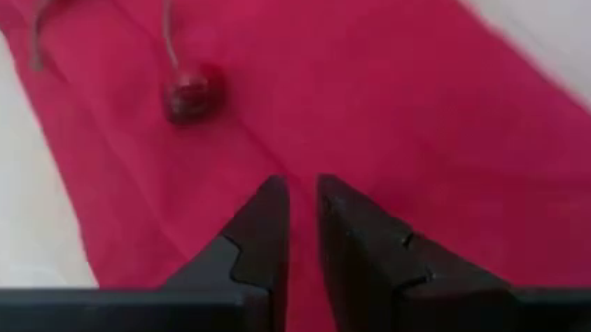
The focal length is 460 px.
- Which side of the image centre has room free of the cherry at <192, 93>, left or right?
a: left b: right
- b: right
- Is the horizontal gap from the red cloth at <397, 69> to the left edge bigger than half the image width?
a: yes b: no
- a: yes
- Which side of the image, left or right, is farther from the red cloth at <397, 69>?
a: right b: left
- b: left
